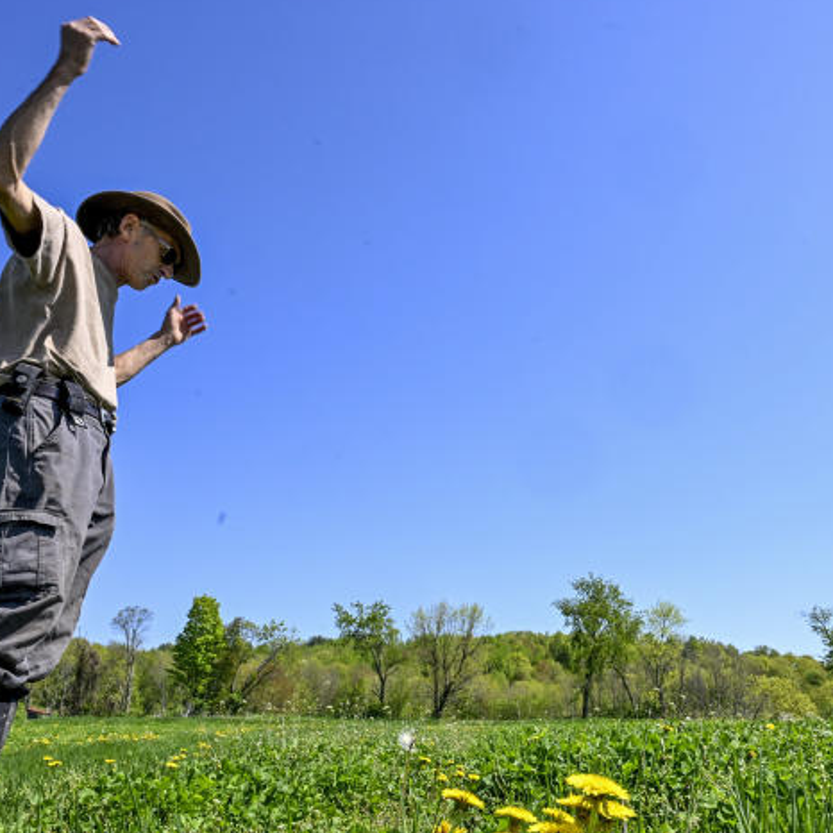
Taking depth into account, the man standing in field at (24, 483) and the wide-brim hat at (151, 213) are 2.9 feet apart.
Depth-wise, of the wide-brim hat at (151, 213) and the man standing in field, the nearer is the man standing in field.
